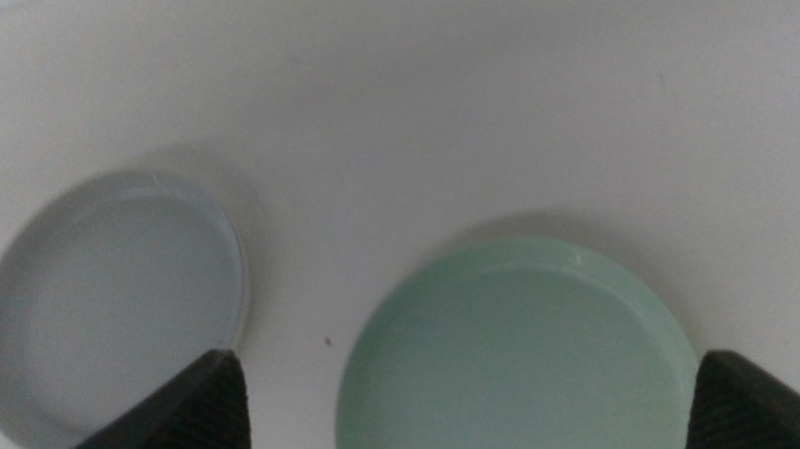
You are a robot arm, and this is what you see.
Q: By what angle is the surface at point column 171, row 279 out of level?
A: 3°
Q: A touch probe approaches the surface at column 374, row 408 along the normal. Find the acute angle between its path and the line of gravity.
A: 25°
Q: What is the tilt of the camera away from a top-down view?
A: 30°
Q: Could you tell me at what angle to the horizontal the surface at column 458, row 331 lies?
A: 2°
